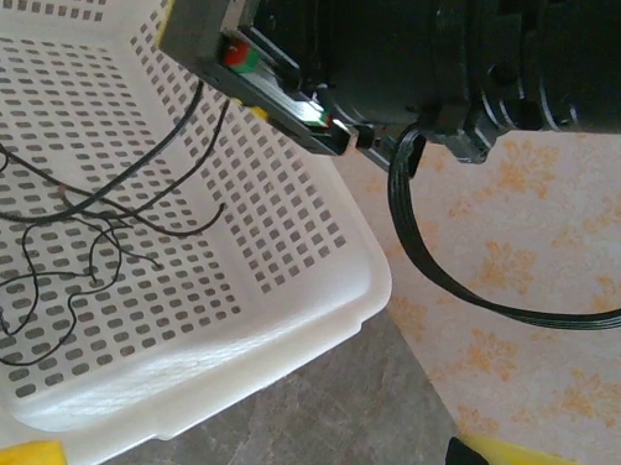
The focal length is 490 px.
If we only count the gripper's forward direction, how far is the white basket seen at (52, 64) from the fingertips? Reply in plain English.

Moving straight along its axis, the tool tip reaches the level of the white basket seen at (52, 64) after 13 inches.

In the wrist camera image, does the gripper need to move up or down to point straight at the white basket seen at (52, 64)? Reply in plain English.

As shown by the wrist cam, the gripper reaches the white basket seen at (52, 64) in aim by moving up.

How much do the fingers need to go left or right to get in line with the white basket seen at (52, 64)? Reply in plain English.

Measured sideways from the fingers, the position of the white basket seen at (52, 64) is 6 inches to the left.

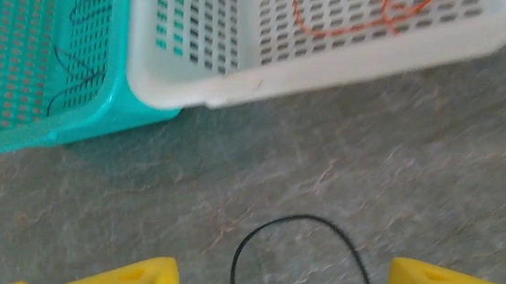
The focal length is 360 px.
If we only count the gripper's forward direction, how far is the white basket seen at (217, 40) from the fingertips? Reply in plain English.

Moving straight along its axis, the tool tip reaches the level of the white basket seen at (217, 40) after 9 inches.

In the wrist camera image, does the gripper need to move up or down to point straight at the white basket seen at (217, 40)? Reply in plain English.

As shown by the wrist cam, the gripper reaches the white basket seen at (217, 40) in aim by moving up.

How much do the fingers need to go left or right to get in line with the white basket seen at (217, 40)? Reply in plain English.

Measured sideways from the fingers, the position of the white basket seen at (217, 40) is 2 inches to the left.

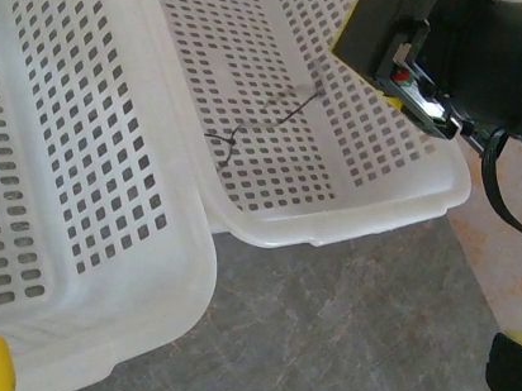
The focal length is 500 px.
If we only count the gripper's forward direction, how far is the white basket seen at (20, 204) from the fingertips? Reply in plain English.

Moving straight along its axis, the tool tip reaches the level of the white basket seen at (20, 204) after 7 inches.

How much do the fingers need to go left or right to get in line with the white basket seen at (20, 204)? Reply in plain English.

Measured sideways from the fingers, the position of the white basket seen at (20, 204) is 5 inches to the left.

